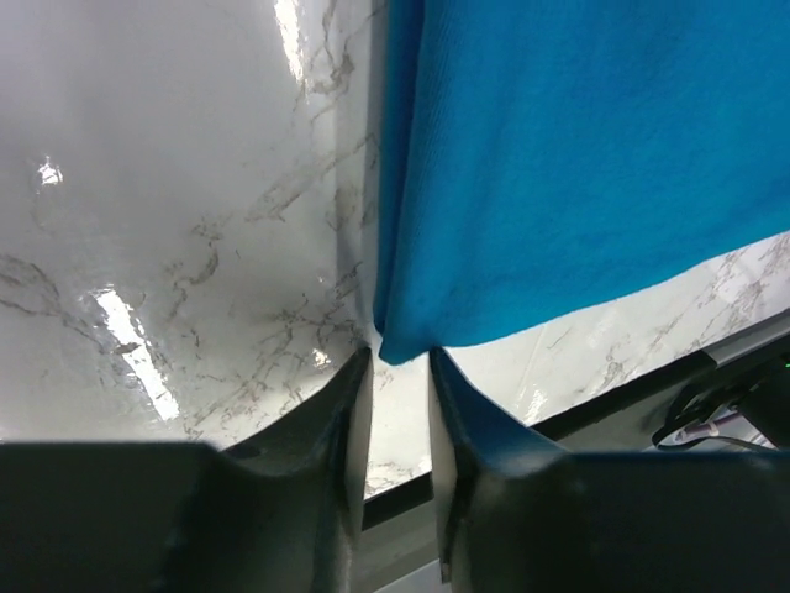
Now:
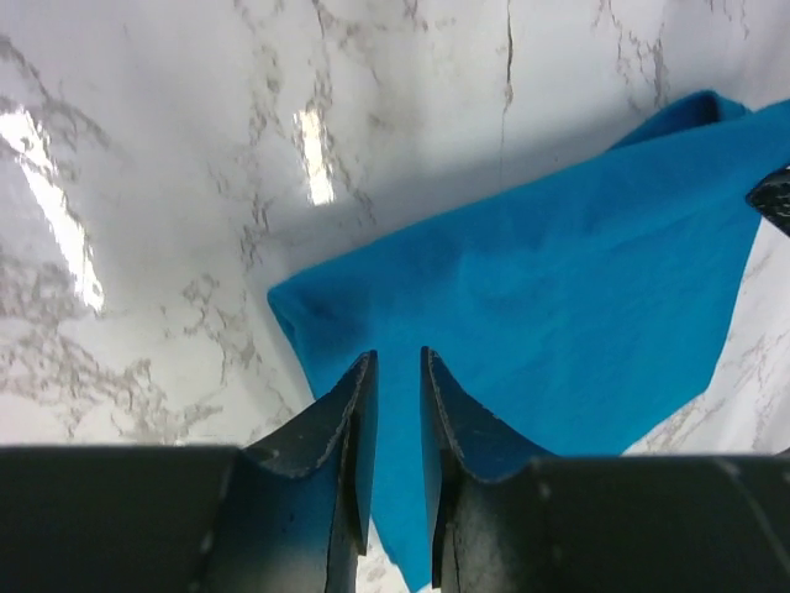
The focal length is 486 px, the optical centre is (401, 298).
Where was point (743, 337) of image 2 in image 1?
out of view
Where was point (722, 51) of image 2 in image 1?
out of view
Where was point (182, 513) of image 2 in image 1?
on the gripper
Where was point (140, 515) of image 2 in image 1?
on the gripper
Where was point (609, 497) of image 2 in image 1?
on the gripper
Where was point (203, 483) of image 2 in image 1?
on the gripper
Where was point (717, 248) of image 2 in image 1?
out of view
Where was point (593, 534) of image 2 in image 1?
on the gripper
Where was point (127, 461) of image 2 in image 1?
on the gripper
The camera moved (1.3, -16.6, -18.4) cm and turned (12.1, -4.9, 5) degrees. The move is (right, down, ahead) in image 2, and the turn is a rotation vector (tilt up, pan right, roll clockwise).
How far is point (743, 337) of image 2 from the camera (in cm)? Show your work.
Same point in image 1: out of view, so can't triangulate
Depth by eye ≈ 36.0 cm
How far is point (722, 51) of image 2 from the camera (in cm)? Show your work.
Same point in image 1: out of view, so can't triangulate
Depth by eye ≈ 21.2 cm
